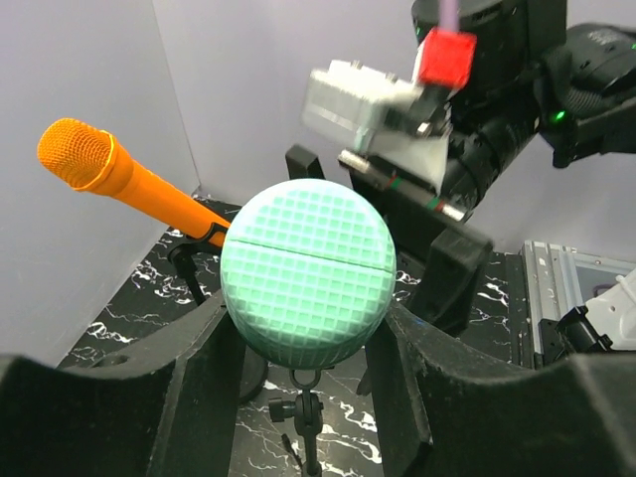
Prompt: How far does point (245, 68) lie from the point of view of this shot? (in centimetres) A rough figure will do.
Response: about 71 cm

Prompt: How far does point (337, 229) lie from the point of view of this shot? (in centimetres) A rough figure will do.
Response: about 9 cm

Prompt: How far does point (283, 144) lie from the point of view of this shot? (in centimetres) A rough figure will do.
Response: about 80 cm

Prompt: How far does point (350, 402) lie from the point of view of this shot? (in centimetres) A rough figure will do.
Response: about 58 cm

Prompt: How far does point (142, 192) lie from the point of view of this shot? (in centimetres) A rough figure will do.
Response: about 32 cm

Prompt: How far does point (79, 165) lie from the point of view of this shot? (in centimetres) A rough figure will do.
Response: about 27 cm

